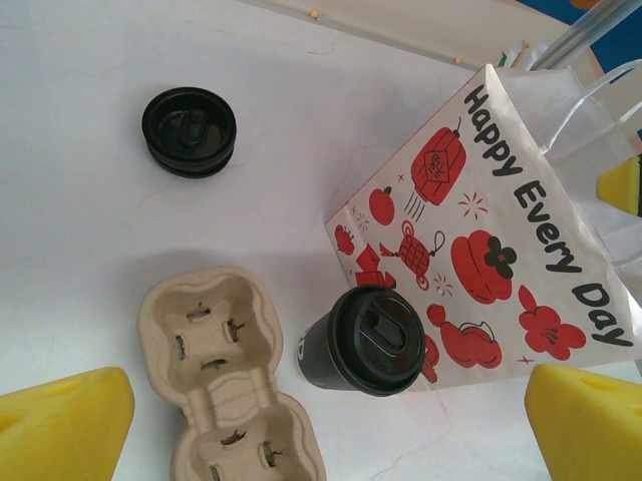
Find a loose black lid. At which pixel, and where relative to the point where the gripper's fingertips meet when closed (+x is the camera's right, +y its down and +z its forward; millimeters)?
(189, 131), offset (-138, -147, 312)

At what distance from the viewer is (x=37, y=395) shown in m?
0.077

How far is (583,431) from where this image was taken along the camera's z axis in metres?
0.074

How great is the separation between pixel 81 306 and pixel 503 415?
18.86 inches

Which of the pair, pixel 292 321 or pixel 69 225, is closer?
pixel 69 225

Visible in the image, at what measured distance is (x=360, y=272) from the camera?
432 mm

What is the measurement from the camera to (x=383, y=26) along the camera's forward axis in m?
0.712

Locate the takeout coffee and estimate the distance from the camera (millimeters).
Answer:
[371, 342], 298 millimeters

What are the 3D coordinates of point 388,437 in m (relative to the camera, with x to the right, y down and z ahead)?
(0.069, 0.204, 0.404)

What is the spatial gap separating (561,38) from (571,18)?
0.140ft

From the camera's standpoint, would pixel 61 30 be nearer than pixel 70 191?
No

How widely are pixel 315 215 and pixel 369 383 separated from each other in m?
0.227

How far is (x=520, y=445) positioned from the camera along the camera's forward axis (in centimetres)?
47.4

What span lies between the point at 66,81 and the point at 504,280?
0.453m

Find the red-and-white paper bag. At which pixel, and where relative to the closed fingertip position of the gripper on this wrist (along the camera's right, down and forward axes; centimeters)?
(482, 230), offset (11.6, -4.1, 19.5)

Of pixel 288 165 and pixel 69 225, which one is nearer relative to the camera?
pixel 69 225

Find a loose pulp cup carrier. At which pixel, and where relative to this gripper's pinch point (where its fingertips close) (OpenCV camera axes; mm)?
(216, 376), offset (-85, 73, 216)

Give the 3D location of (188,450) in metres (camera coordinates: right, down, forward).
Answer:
(-0.094, 0.148, 0.274)

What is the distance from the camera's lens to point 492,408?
1.566 feet

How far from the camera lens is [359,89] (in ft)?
1.986

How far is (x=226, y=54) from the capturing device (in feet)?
1.681
